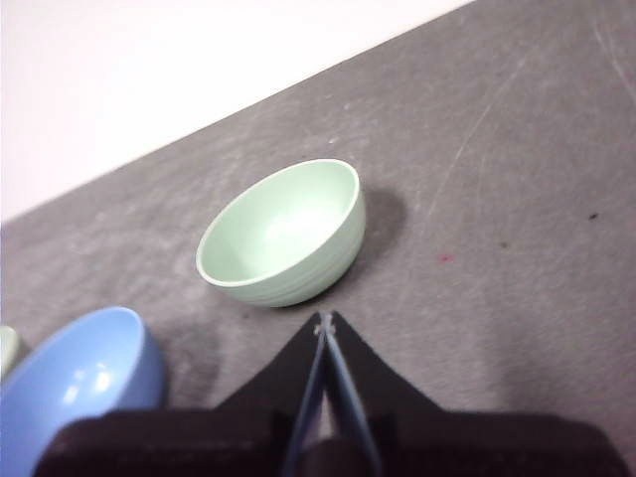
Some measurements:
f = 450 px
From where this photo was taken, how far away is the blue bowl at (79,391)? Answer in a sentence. The blue bowl at (79,391) has a depth from the camera of 35.3 cm.
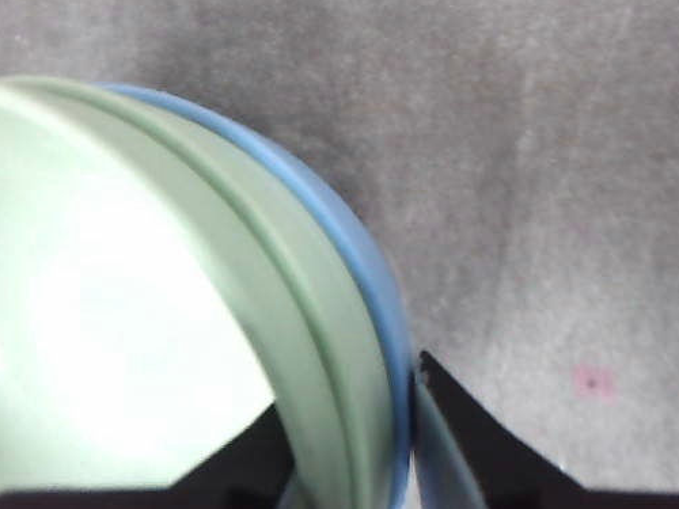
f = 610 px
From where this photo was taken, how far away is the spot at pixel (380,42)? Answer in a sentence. The spot at pixel (380,42) has a depth from the camera of 18.5 cm.
